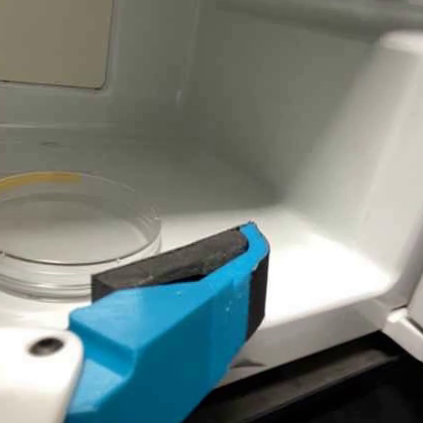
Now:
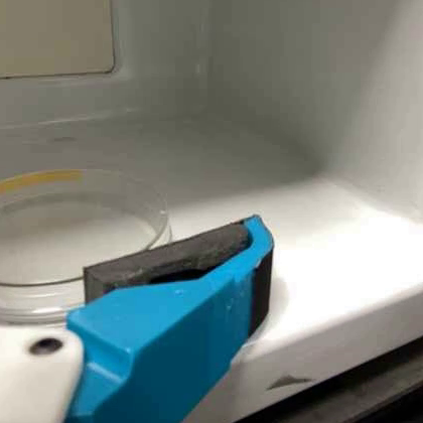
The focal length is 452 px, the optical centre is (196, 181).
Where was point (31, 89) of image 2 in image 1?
[26, 93]
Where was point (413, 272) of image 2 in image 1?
[346, 288]
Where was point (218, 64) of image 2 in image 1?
[196, 97]
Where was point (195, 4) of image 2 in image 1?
[184, 42]
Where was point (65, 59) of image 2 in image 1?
[61, 72]
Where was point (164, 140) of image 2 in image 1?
[144, 157]
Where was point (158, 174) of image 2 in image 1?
[141, 186]
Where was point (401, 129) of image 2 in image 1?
[347, 175]
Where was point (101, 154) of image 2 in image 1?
[88, 162]
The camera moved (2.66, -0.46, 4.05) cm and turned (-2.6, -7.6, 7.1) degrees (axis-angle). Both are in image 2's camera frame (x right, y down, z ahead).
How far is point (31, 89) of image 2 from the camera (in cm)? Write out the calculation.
Same point in image 1: (26, 93)
Lens distortion: small
With the camera's turn undone = (26, 93) rotated by (2.6, 7.6, -7.1) degrees = (80, 93)
Shift in x = 80 - 31 = 49 px
Pixels from centre = 80 - 196 = -116 px
Depth = (focal length * move right - pixels from centre * move ahead) / shift = (452 * 2.66 - (-116) * 4.05) / 49 = (1202.32 - (-469.8)) / 49 = 1672.12 / 49 = 34.1 cm
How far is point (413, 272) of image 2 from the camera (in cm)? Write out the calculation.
Same point in image 1: (346, 288)
Lens distortion: small
With the camera's turn undone = (346, 288) rotated by (2.6, 7.6, -7.1) degrees = (426, 248)
Shift in y = 248 - 272 = -24 px
Pixels from centre = 248 - 181 = 67 px
Depth = (focal length * move down - pixels from centre * move ahead) / shift = (452 * (-0.46) - 67 * 4.05) / (-24) = (-207.92 - 271.35) / (-24) = -479.27 / (-24) = 20.0 cm
